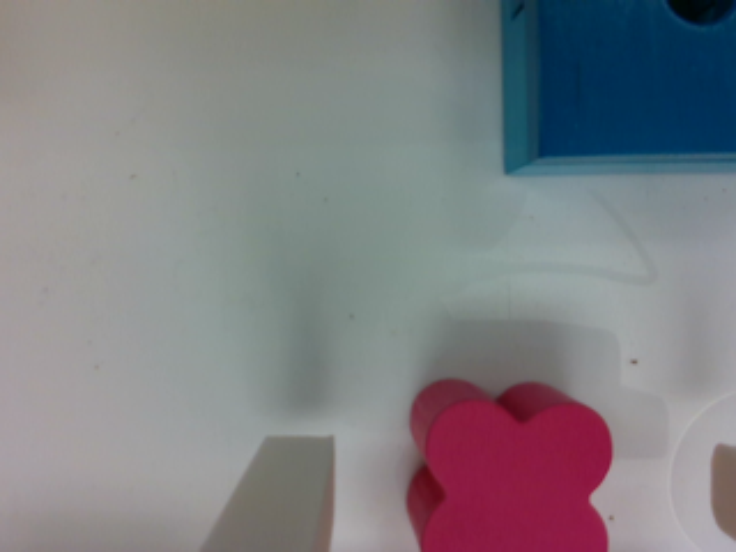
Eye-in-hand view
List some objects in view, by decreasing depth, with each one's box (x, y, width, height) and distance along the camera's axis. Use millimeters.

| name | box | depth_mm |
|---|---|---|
| pink flower-shaped block | [407, 379, 205, 173] | 148 |
| blue box | [501, 0, 235, 175] | 144 |

